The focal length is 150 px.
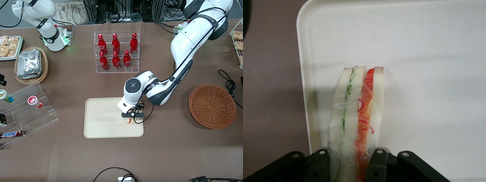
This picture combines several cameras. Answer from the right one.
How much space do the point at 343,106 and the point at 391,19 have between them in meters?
0.124

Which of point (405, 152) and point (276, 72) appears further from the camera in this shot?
point (276, 72)

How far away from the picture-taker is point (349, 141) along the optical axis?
0.120 m

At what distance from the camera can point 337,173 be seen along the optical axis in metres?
0.111

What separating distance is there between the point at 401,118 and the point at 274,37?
7.79 inches

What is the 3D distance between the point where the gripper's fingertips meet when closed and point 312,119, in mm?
70

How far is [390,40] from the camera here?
18.6cm

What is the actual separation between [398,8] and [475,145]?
0.210 m

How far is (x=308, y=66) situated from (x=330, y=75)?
3.0 cm

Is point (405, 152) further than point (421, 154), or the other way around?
point (421, 154)

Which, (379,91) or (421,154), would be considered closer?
(379,91)

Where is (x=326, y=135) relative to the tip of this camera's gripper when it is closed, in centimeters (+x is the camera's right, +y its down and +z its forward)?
(-4.1, 0.6, 3.7)

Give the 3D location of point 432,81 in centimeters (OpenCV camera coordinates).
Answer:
(8.7, -1.5, 19.2)

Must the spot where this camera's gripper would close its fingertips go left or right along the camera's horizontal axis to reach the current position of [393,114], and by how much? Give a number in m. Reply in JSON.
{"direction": "right", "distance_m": 0.050}

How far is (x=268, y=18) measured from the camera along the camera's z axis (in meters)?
0.187

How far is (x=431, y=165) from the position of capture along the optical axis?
206 millimetres

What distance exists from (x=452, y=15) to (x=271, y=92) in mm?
255

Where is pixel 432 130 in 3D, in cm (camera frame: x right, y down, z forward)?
(9.1, 5.2, 20.0)

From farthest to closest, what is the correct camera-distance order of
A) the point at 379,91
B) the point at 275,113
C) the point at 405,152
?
1. the point at 275,113
2. the point at 379,91
3. the point at 405,152

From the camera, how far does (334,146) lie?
121 millimetres

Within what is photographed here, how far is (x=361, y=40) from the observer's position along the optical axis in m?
0.186

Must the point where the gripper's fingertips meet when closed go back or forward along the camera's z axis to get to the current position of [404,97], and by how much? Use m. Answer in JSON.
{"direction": "forward", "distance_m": 0.031}

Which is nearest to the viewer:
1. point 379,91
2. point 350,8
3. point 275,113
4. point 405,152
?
point 405,152

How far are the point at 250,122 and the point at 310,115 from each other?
0.088 meters

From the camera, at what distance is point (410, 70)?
0.624 feet

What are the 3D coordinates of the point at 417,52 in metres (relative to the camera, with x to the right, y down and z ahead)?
(0.067, -0.051, 0.187)

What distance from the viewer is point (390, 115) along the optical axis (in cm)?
19.8
